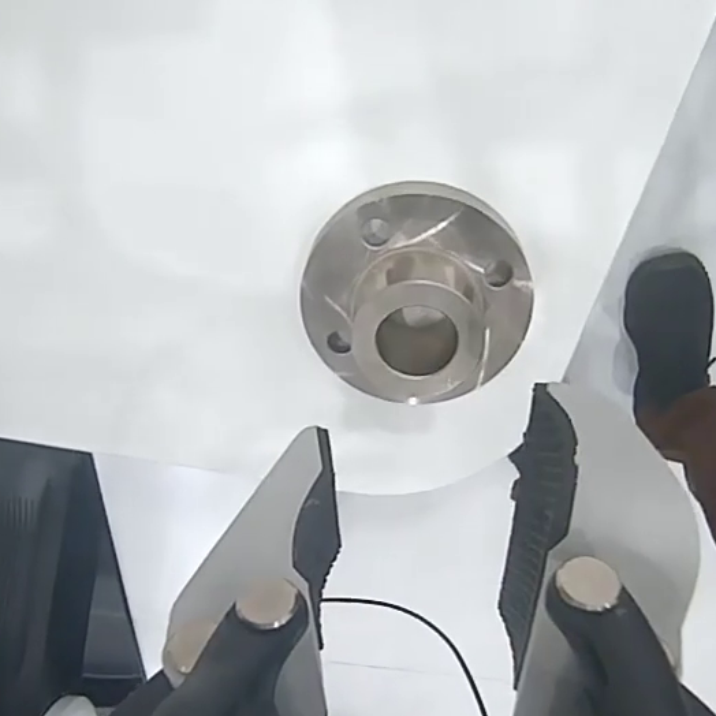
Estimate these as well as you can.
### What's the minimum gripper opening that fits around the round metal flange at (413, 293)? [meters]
0.056 m

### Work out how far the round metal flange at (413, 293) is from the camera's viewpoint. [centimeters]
14.3 cm

